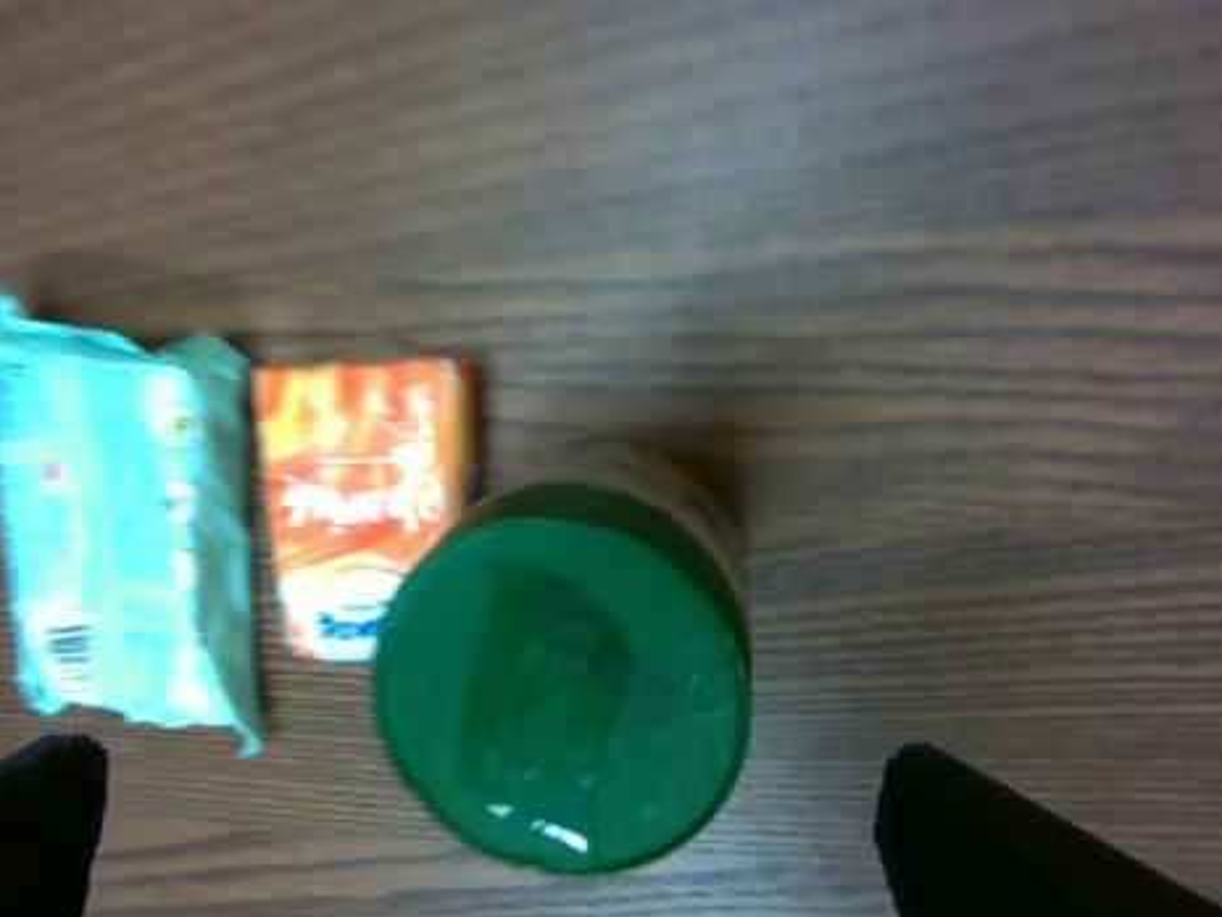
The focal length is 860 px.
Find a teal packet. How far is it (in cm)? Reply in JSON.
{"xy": [119, 422], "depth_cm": 21.7}
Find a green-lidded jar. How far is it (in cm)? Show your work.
Position in the image: (564, 633)
Endpoints: (377, 658), (746, 658)
Size in pixels = 746 - 377 = 369 px
Real size ≈ 6.3 cm
Distance = focal length * real size / size in pixels = 860 * 6.3 / 369 = 14.7 cm
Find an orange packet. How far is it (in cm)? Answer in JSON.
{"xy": [364, 422], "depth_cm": 20.5}
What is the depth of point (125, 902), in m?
0.29
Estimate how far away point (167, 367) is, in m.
0.21
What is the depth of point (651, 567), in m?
0.14
